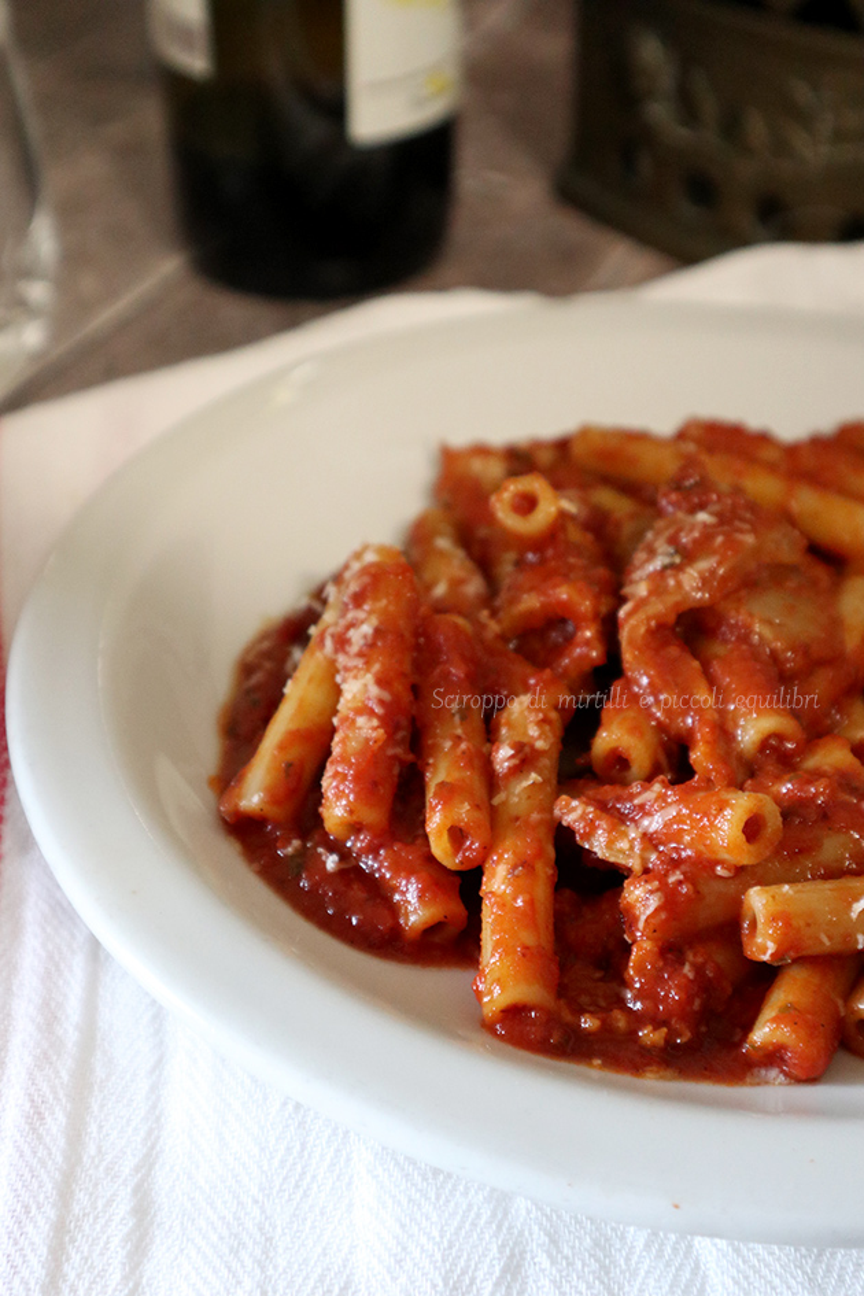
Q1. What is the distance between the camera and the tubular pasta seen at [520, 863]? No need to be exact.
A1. About 27 cm

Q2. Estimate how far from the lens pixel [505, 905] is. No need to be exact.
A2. About 26 cm

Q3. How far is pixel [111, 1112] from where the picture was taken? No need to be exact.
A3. About 26 cm

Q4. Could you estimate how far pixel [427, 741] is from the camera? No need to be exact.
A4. About 28 cm

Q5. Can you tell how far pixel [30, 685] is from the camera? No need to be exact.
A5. About 28 cm

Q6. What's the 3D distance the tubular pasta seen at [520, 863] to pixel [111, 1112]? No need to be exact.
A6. About 6 cm

